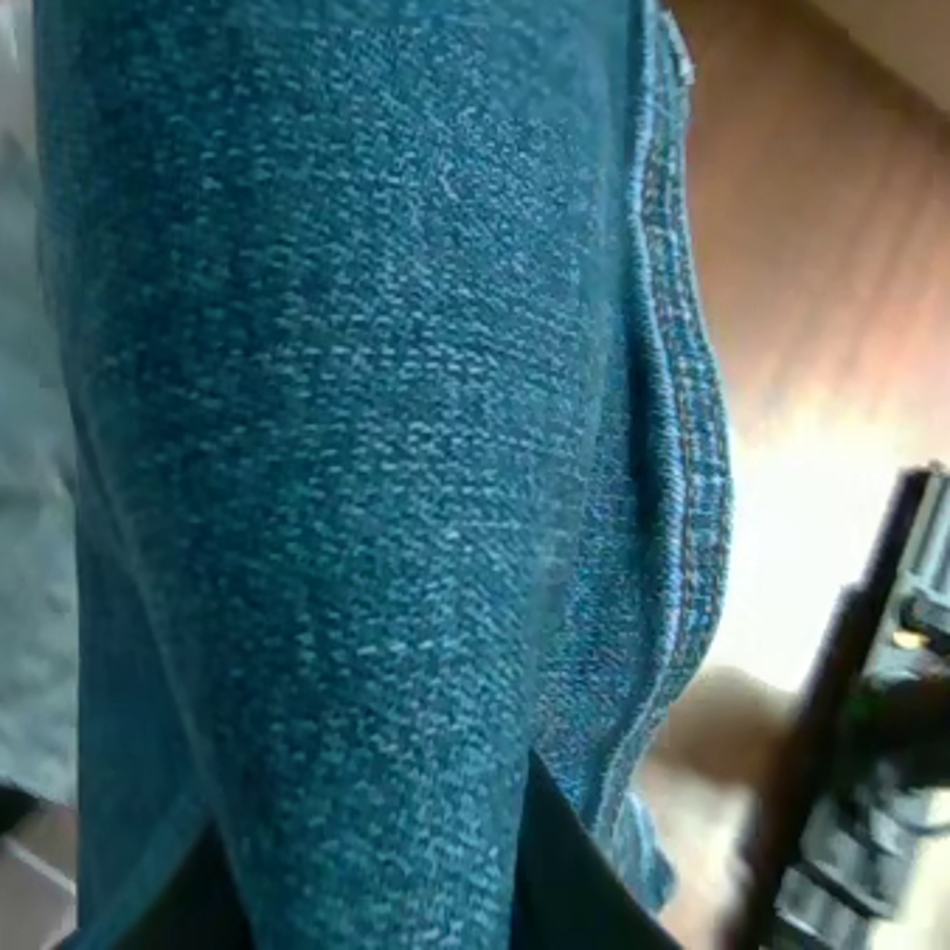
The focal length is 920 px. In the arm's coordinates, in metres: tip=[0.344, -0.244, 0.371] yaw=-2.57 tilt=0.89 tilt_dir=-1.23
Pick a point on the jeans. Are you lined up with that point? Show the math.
Jeans: pixel (403, 490)
Going straight down, the gripper lands at: (391, 768)
Error right in the image ≈ -0.008 m
Error up in the image ≈ 0.018 m
Image right, in the arm's axes = (cos(yaw), sin(yaw)) = (cos(-2.57), sin(-2.57)) = (-0.841, -0.541)
Image up, in the arm's axes = (-sin(yaw), cos(yaw)) = (0.541, -0.841)
Move = error right * image right + error up * image up = -0.008 * (-0.841, -0.541) + 0.018 * (0.541, -0.841) = (0.016, -0.011) m
Target = tip + move = (0.344, -0.244) + (0.016, -0.011) = (0.360, -0.255) m
Length of the move = sqrt(0.016^2 + (-0.011)^2) = 0.019 m
Lined up (within 0.02 m)? 0.019 < 0.02, so yes
